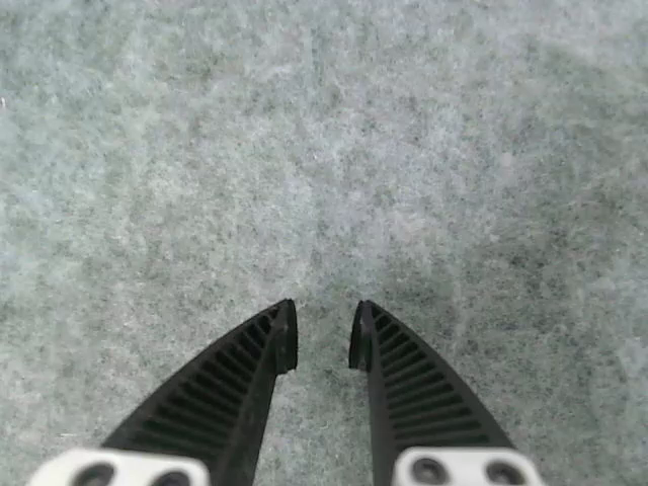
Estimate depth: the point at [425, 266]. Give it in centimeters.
13.8 cm
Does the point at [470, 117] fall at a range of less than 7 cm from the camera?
nope
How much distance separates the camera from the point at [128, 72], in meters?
0.147 m
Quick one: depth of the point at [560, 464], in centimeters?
13.1 cm
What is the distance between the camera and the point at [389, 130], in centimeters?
14.2 cm
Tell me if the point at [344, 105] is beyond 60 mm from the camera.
yep
